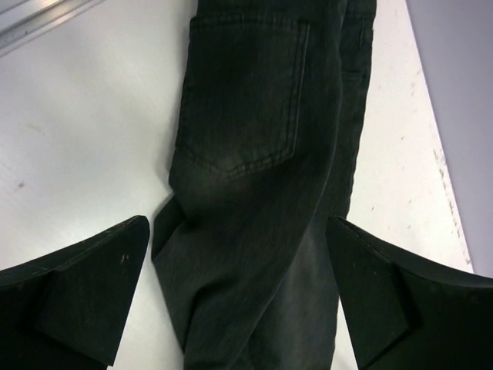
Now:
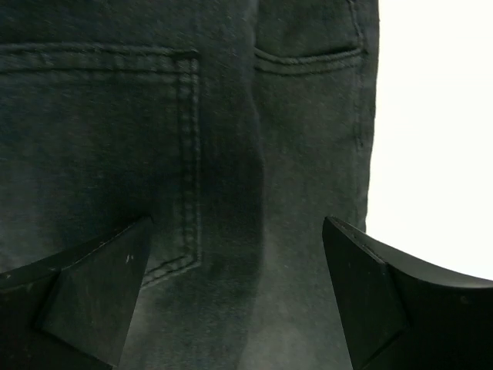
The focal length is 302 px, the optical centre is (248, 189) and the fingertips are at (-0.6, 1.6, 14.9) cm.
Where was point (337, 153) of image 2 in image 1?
[346, 126]
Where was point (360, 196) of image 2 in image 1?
[353, 158]
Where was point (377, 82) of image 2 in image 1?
[367, 93]
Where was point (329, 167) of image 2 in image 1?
[342, 134]
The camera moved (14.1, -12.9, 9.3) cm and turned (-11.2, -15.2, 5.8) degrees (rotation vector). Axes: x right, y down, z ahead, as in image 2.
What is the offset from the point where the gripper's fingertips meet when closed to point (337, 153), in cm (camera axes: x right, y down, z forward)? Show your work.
Match in image 1: (346, 126)
Lens distortion: small
Without the rotation = (346, 126) rotated by (11.2, 15.2, -5.8) degrees = (445, 30)
Parallax in y = 30 - 153 = -123 px
Pixels from centre = 30 - 189 = -159 px
Depth = (focal length * move down - pixels from centre * move ahead) / parallax = (302 * (-12.9) - (-159) * 9.3) / (-123) = (-3895.8 - (-1478.7)) / (-123) = -2417.1 / (-123) = 19.7 cm
Right of the camera = (x - centre x) * depth / focal length = (337 - 248) * 19.7 / 302 = 5.8 cm
Down from the camera = (y - centre y) * depth / focal length = (153 - 189) * 19.7 / 302 = -2.3 cm
From the fingertips = (right, down, depth) - fingertips = (5.8, -2.3, 19.7) - (-0.6, 1.6, 14.9) = (6.4, -3.9, 4.8) cm
Between the fingers? no
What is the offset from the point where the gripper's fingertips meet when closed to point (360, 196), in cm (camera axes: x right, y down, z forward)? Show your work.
Match in image 1: (353, 158)
Lens distortion: small
Without the rotation = (353, 158) rotated by (11.2, 15.2, -5.8) degrees = (455, 69)
Parallax in y = 69 - 196 = -127 px
Pixels from centre = 69 - 189 = -120 px
Depth = (focal length * move down - pixels from centre * move ahead) / parallax = (302 * (-12.9) - (-120) * 9.3) / (-127) = (-3895.8 - (-1116)) / (-127) = -2779.8 / (-127) = 21.9 cm
Right of the camera = (x - centre x) * depth / focal length = (360 - 248) * 21.9 / 302 = 8.1 cm
Down from the camera = (y - centre y) * depth / focal length = (196 - 189) * 21.9 / 302 = 0.5 cm
From the fingertips = (right, down, depth) - fingertips = (8.1, 0.5, 21.9) - (-0.6, 1.6, 14.9) = (8.7, -1.1, 7.0) cm
Between the fingers? no
